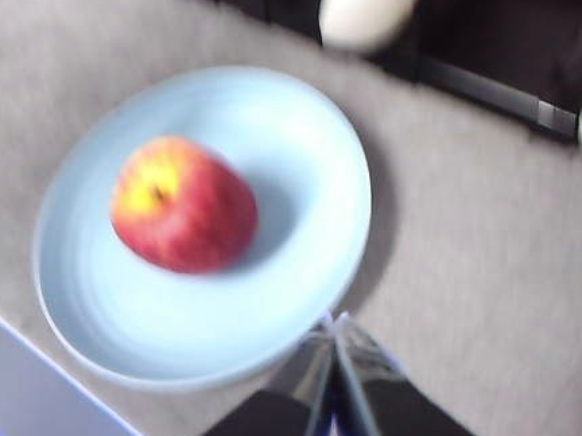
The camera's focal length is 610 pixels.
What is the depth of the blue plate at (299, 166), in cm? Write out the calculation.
Real size ≈ 20.3 cm
Edges: (71, 348), (336, 105)
Size in the image = sqrt((336 - 71)^2 + (348 - 105)^2) = 360 px
Depth = focal length * real size / size in the image = 610 * 20.3 / 360 = 34.4 cm
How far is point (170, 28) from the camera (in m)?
0.456
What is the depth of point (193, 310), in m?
0.345
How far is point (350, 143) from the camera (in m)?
0.357
